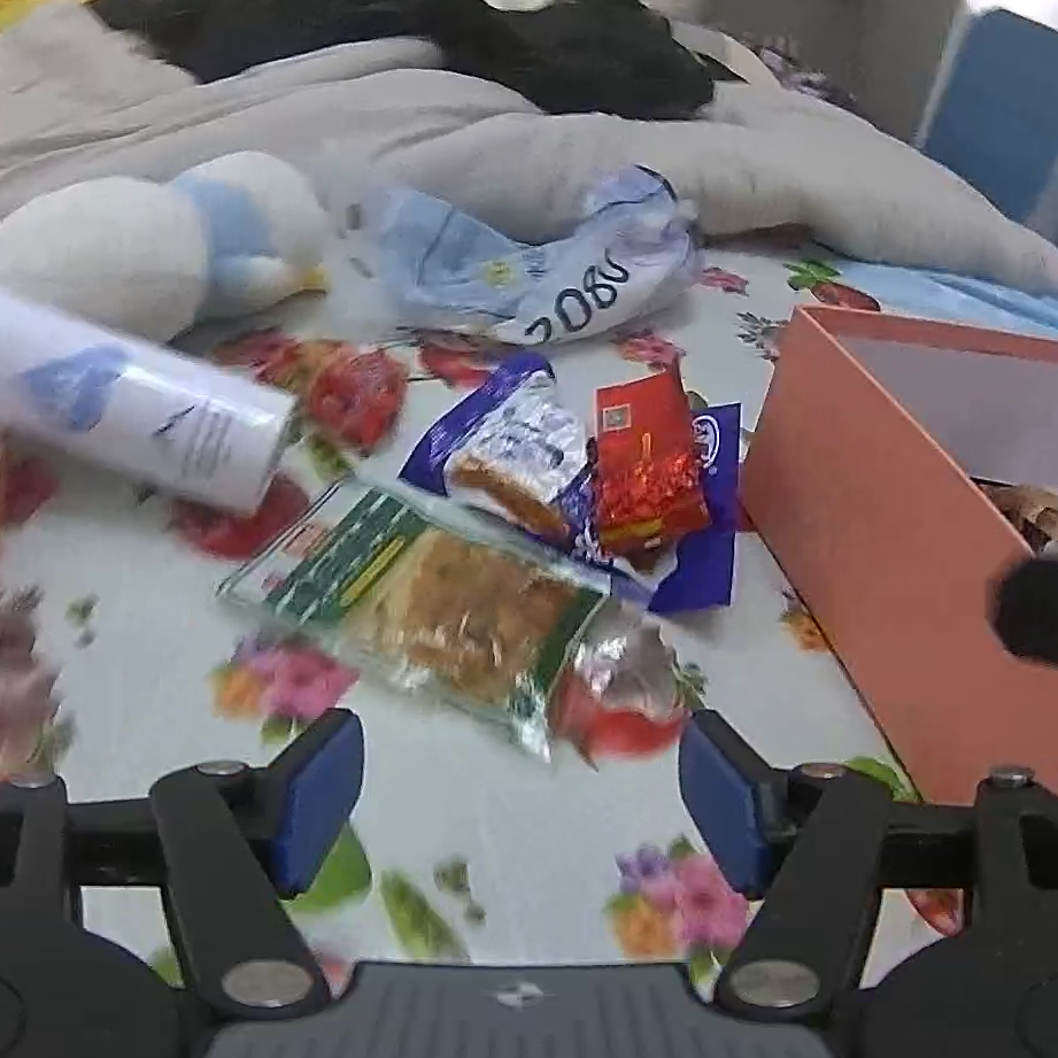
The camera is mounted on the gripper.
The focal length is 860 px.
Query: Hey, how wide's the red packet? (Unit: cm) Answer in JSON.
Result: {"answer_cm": 5.2}
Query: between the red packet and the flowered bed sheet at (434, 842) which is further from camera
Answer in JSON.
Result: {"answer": "red packet"}
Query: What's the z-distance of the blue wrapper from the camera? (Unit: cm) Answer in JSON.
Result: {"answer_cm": 38.6}
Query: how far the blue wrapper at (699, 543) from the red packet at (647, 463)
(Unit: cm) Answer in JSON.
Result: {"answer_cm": 4.6}
